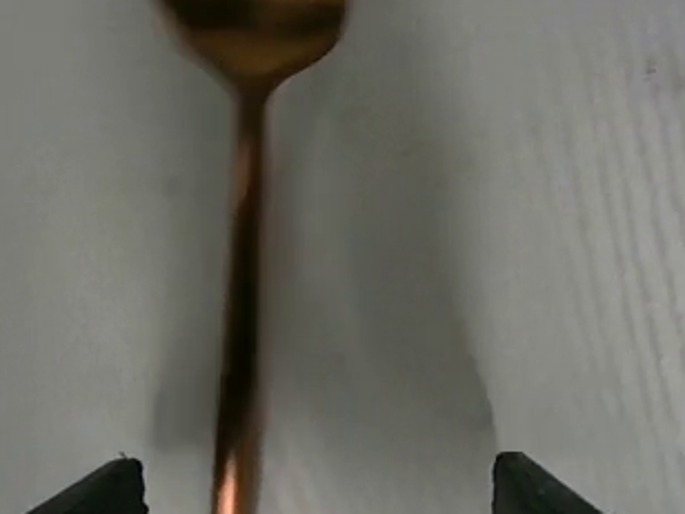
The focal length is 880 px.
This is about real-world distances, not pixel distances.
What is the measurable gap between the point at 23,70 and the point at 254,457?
7.6 cm

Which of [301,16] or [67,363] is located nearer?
[301,16]

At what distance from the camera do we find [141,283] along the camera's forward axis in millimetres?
152

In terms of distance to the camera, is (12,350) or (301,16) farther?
(12,350)

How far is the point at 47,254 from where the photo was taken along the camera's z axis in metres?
0.152

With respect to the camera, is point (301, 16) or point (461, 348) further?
point (461, 348)

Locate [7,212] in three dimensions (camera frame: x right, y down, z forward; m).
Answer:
(-0.057, -0.007, 0.150)

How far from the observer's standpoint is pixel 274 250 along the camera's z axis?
0.490 feet

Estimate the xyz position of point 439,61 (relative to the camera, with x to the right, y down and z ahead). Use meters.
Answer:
(0.015, -0.030, 0.141)

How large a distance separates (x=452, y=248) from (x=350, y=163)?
0.022 metres

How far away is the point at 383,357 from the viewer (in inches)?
6.02

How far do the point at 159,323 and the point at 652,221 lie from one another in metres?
0.085

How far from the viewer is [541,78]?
0.140 m

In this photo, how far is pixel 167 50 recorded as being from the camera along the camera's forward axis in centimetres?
14.2

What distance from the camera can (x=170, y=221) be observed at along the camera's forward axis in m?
0.149

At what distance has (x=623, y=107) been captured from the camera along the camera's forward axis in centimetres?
14.1

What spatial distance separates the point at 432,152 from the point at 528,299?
0.097 ft

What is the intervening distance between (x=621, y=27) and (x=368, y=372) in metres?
0.069

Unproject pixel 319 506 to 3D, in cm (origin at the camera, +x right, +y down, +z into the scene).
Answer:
(-0.4, 4.7, 16.1)

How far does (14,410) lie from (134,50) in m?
0.069

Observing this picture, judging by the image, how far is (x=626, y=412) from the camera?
0.502 ft
